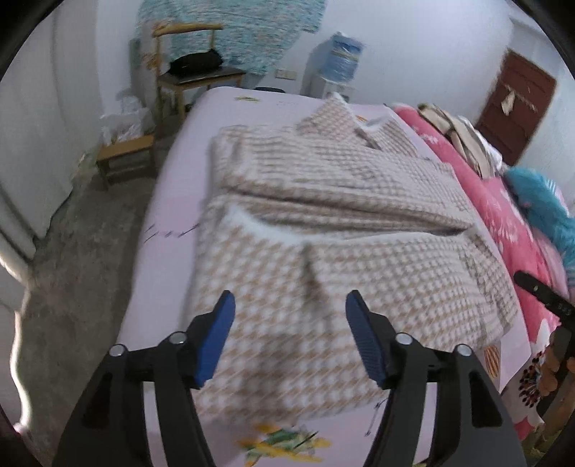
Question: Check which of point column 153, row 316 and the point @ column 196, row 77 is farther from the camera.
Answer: point @ column 196, row 77

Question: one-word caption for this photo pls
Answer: Laundry

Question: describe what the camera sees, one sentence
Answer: Pale garments are spread out on a light patterned surface, with black gripper fingers at the bottom edge and colorful fabrics piled along the right.

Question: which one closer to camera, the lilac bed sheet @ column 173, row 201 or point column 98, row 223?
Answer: lilac bed sheet @ column 173, row 201

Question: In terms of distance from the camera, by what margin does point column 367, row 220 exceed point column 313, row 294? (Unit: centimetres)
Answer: 5.7

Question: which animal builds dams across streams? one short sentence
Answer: Beavers build dams across streams.

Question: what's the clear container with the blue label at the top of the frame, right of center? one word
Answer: Bottle

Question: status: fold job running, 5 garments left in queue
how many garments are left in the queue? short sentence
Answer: There are 5 garments left in the queue.

